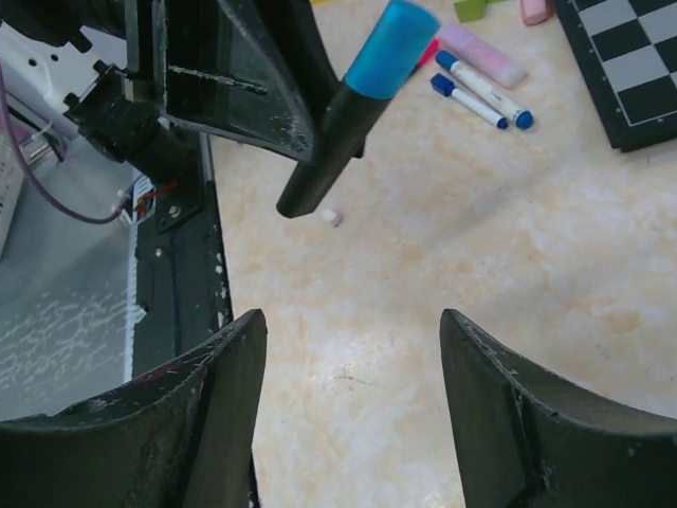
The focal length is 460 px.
Q: camera to the surface at 399,296 distance pls
A: 35.8 cm.
Q: distance camera the surface at 278,391
A: The surface at 278,391 sits about 37.2 cm away.
Q: Estimate depth: the surface at 331,76.
A: Around 20.3 cm.
Q: farther from camera: the surface at 42,373 or the surface at 310,71?
A: It's the surface at 42,373.
